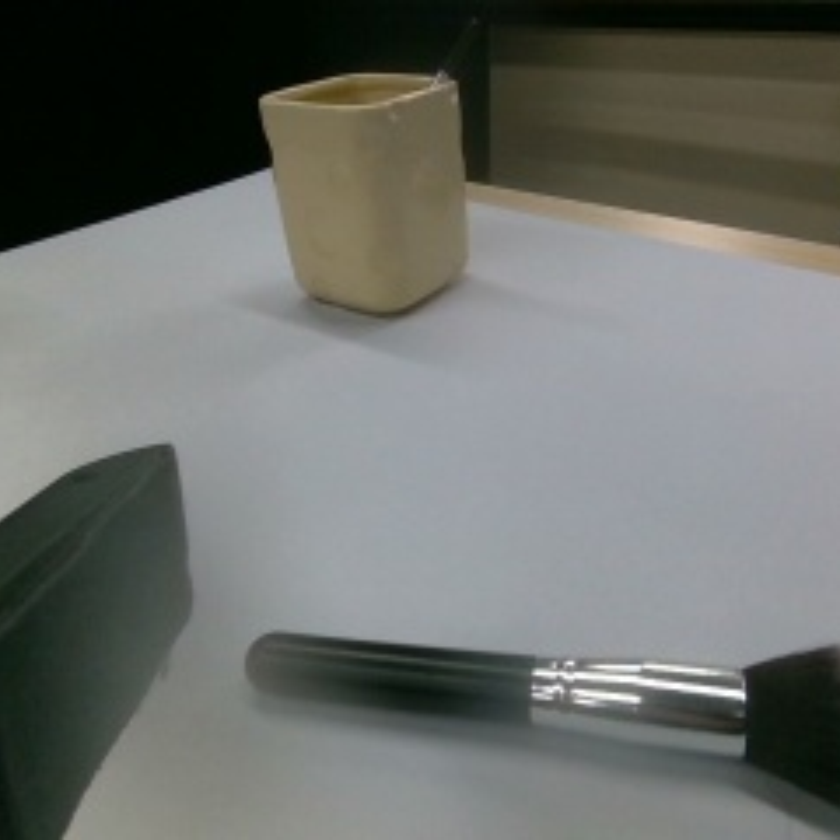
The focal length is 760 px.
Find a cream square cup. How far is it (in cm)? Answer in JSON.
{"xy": [365, 127], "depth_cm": 35.0}
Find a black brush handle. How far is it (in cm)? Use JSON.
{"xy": [418, 677], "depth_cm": 19.4}
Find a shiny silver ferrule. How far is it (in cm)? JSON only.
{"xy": [670, 694], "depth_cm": 18.1}
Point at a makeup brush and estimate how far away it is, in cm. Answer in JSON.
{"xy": [813, 708], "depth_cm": 16.8}
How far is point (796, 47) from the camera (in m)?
1.31
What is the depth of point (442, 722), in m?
0.20
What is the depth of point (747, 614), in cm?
22.1
